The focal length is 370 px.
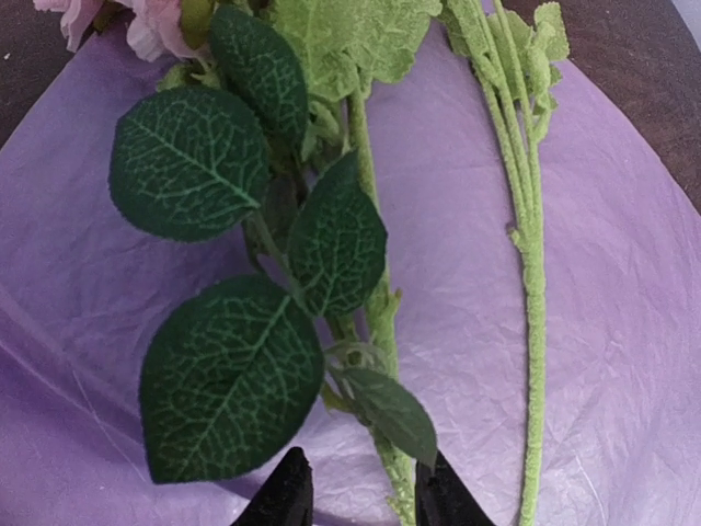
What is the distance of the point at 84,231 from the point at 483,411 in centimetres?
16.6

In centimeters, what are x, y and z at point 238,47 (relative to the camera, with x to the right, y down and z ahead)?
(-2.6, -4.8, 6.6)

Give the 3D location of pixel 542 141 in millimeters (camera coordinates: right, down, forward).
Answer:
(88, -63, 155)

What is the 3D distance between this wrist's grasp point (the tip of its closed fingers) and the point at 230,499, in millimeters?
56

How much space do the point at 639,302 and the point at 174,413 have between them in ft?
0.714

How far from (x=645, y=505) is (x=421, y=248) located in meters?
0.235

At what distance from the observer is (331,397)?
0.317 ft

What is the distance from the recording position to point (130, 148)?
0.236ft

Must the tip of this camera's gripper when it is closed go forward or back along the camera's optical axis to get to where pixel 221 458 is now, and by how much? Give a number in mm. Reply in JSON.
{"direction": "back", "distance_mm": 37}

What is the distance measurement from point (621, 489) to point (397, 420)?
187 millimetres

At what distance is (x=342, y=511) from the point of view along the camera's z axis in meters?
0.118

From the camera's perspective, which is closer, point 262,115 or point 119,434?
point 262,115

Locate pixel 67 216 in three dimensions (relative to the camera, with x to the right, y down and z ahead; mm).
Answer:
(-105, -21, 103)

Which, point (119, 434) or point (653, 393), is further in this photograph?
point (653, 393)

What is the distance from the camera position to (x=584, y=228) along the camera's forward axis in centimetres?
15.7

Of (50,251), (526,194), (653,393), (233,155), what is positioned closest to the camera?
(233,155)

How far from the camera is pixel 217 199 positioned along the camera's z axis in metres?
0.071

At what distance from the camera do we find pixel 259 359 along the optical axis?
0.063m

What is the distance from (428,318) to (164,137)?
0.343ft

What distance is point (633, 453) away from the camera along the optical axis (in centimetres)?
15.8

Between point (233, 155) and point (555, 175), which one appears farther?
point (555, 175)

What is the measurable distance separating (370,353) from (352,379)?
10mm

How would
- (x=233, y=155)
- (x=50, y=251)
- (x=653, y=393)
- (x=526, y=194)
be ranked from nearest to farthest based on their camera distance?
(x=233, y=155) < (x=50, y=251) < (x=526, y=194) < (x=653, y=393)

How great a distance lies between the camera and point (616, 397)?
15.5cm

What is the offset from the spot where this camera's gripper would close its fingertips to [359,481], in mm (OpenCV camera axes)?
(-1, 23, 28)

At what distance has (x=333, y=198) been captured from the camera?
0.245 ft

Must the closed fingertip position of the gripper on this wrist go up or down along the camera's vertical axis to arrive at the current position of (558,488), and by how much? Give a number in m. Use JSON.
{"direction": "down", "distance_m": 0.053}
